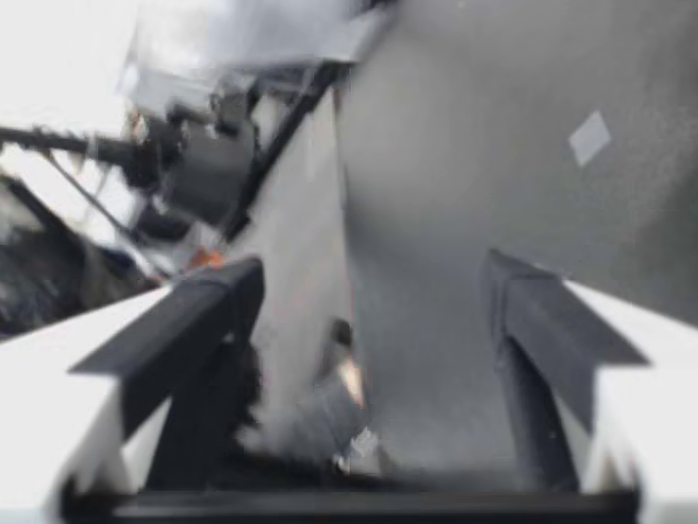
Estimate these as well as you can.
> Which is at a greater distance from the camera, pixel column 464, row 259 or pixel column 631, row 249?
pixel column 464, row 259
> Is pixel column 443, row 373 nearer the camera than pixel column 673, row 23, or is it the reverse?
pixel column 673, row 23
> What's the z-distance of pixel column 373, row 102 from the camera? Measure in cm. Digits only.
58.3
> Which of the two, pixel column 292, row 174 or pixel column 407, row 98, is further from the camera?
pixel column 292, row 174
